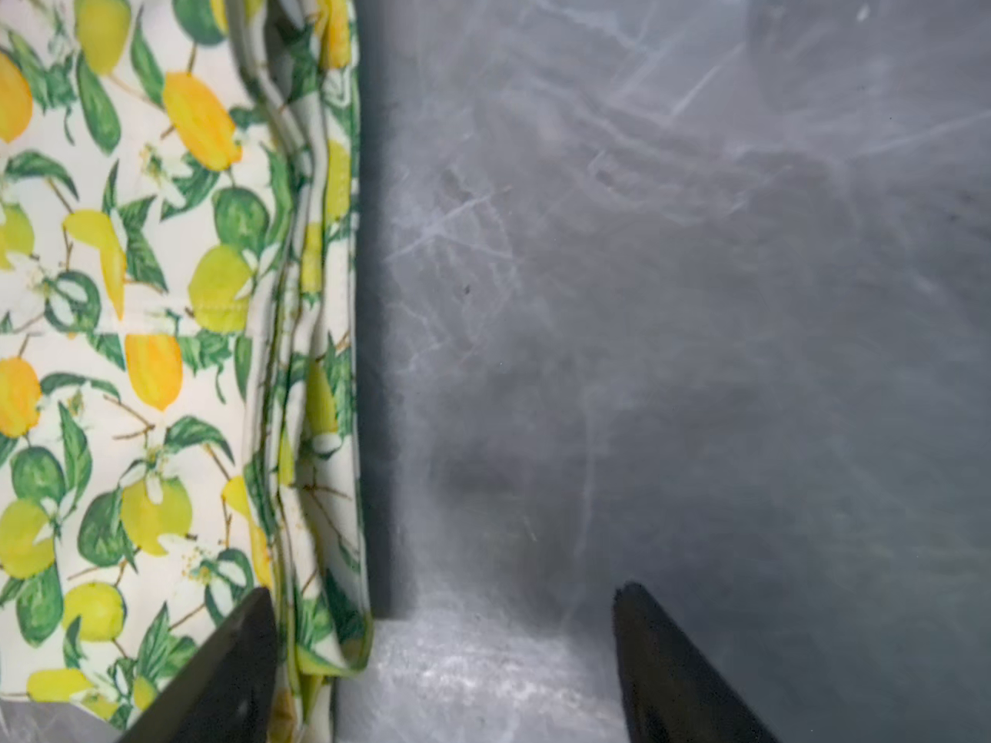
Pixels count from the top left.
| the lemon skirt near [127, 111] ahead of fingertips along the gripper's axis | 3 in. |
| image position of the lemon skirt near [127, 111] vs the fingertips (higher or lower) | Higher. |
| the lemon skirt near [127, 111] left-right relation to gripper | Left. |
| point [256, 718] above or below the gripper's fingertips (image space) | Below. |
